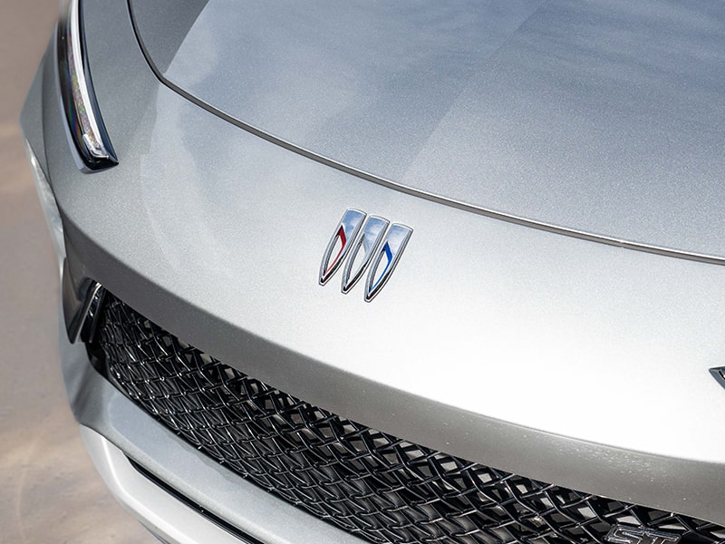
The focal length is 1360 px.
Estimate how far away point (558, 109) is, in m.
1.687
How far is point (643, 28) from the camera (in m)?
1.785
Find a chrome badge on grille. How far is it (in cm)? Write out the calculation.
Pixel: (364, 251)
Edges: (320, 284), (404, 225)
Size in the image = √((404 − 320)² + (284 − 225)²) = 103 px
Physical size ≈ 12.0 cm
Depth = focal length × physical size ÷ size in the image = 1360 × 12.0 ÷ 103 = 158.4 cm
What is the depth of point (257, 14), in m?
1.880
